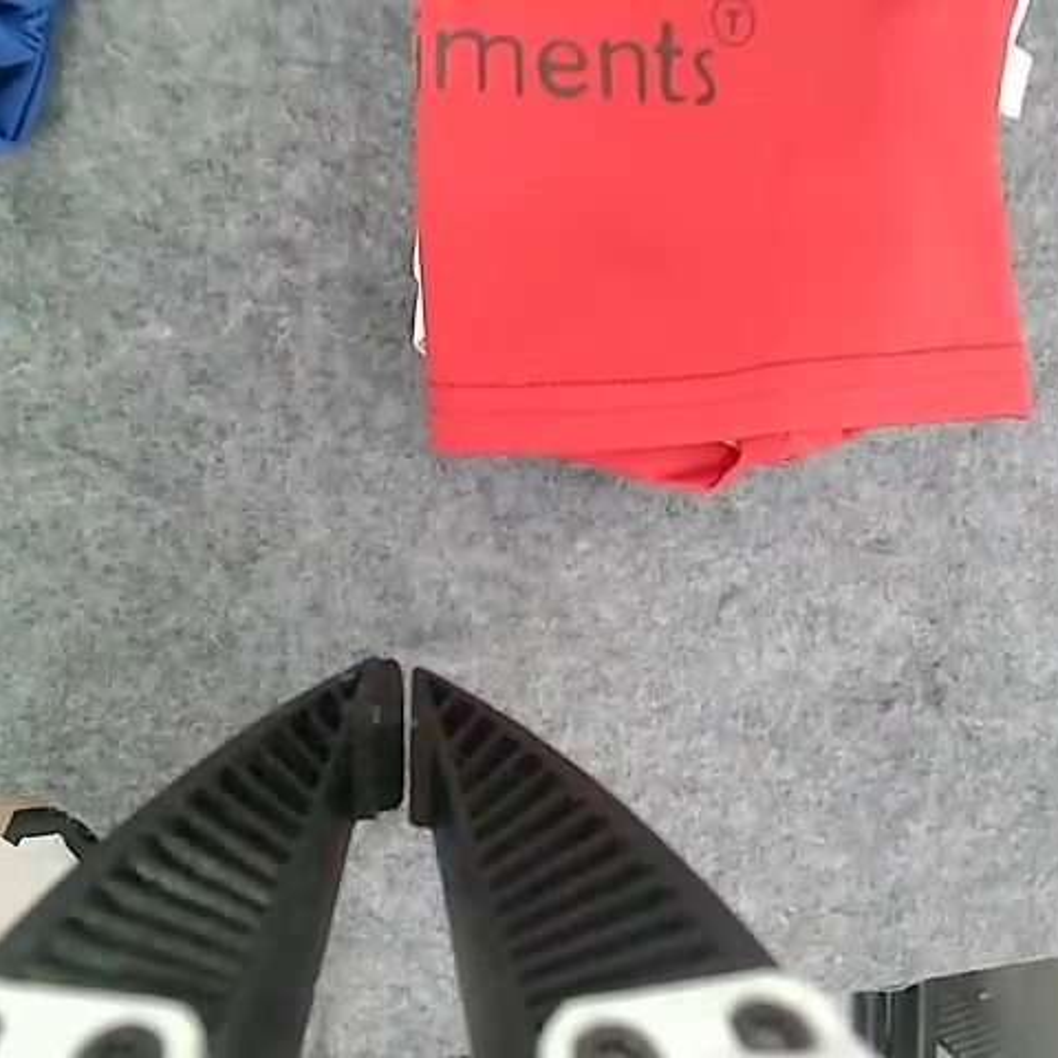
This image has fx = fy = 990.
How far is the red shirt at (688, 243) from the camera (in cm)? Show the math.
Physical size ≈ 13.7 cm
Edge pixels: (422, 243), (1008, 243)
Apparent size = 1008 − 422 = 586 px
Distance from the camera = focal length × physical size ÷ apparent size = 990 × 13.7 ÷ 586 = 23.1 cm
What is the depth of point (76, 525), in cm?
24.4
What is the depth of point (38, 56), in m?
0.216
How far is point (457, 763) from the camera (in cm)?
11.5
